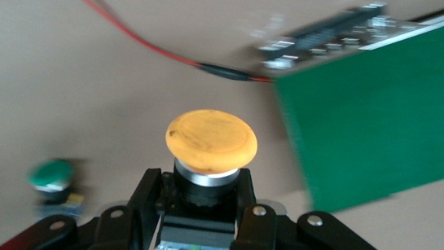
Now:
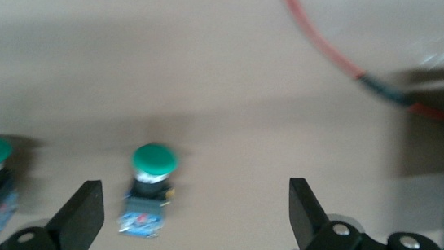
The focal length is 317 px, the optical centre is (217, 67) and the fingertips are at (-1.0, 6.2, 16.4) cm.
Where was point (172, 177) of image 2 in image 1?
[75, 182]
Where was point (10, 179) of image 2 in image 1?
out of view
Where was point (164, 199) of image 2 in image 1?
[69, 202]
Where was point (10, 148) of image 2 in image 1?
out of view
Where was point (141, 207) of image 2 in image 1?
[54, 211]
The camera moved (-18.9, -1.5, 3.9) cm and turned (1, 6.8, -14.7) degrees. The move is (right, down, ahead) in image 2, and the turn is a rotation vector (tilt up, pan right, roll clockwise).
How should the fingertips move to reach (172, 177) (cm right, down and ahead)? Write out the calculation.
Same point in image 1: (75, 182)
Lens distortion: small
With the camera's turn undone = (75, 182) rotated by (-1, -6.8, 14.7) degrees = (-2, 149)
Shift in x = -2 - 172 = -174 px
Pixels from centre = -2 - 217 = -219 px
Depth = (focal length × move right - pixels from centre × move ahead) / shift = (317 × (-18.9) - (-219) × 3.9) / (-174) = (-5991.3 - (-854.1)) / (-174) = -5137.2 / (-174) = 29.5 cm
Right of the camera = (x - centre x) × depth / focal length = (172 - 217) × 29.5 / 317 = -4.2 cm
Down from the camera = (y - centre y) × depth / focal length = (177 - 67) × 29.5 / 317 = 10.2 cm
Offset = (right, down, depth) - fingertips = (-4.2, 10.2, 29.5) - (-1.0, 6.2, 16.4) = (-3.2, 4.0, 13.1) cm
Between the fingers? no
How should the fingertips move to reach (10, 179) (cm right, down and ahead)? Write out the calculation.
Same point in image 1: out of view, so can't triangulate
Estimated depth ≈ 28.0 cm
Right of the camera ≈ -18.6 cm
Down from the camera ≈ 10.1 cm
Offset = (right, down, depth) - fingertips = (-18.6, 10.1, 28.0) - (-1.0, 6.2, 16.4) = (-17.6, 3.9, 11.6) cm
Between the fingers? no
